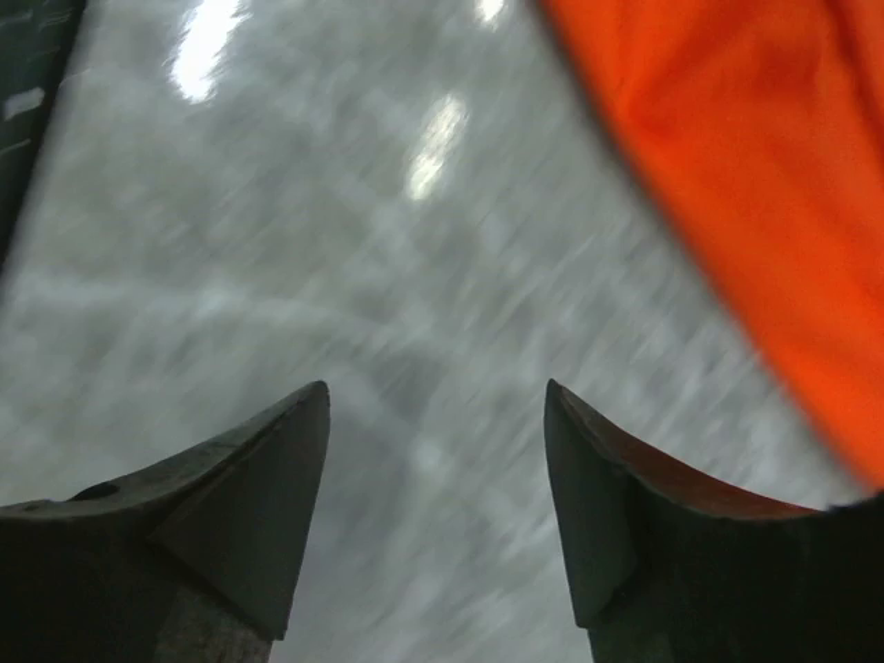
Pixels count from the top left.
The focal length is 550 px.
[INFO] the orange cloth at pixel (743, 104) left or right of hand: Right
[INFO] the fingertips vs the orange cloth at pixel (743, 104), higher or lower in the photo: Lower
